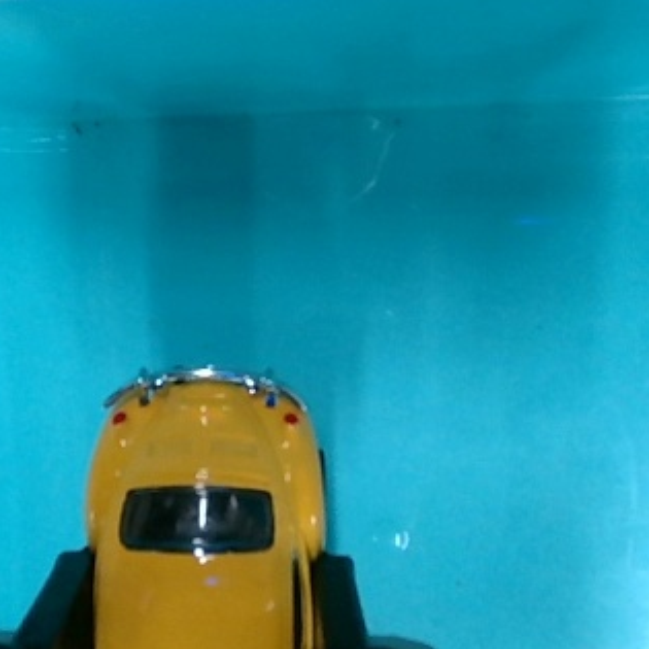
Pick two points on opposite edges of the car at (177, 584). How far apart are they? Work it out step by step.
Real span ≈ 3.8 cm
Edge pixels: (93, 584), (312, 584)
Span in pixels = 312 - 93 = 219 px
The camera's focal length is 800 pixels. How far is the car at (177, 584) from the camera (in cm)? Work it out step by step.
Depth = focal length * real span / span in pixels = 800 * 3.8 / 219 = 13.9 cm
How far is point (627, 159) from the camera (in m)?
0.178
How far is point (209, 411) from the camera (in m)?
0.150
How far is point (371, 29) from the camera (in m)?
0.131
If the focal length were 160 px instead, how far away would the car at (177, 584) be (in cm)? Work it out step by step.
Depth = focal length * real span / span in pixels = 160 * 3.8 / 219 = 2.8 cm
